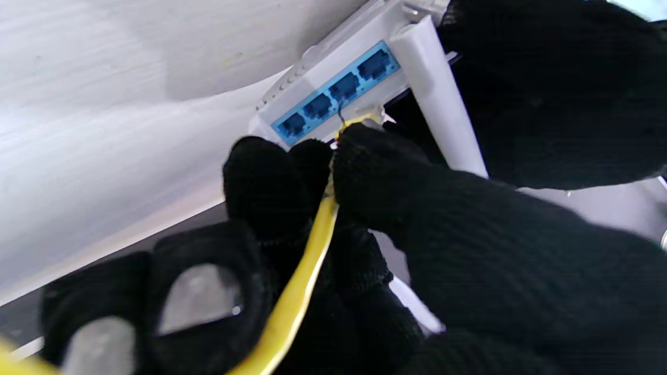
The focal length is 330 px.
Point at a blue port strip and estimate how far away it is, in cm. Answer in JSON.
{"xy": [381, 66], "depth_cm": 13.6}
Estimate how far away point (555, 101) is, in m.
0.111
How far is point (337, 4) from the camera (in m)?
0.208
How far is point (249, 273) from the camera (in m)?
0.062
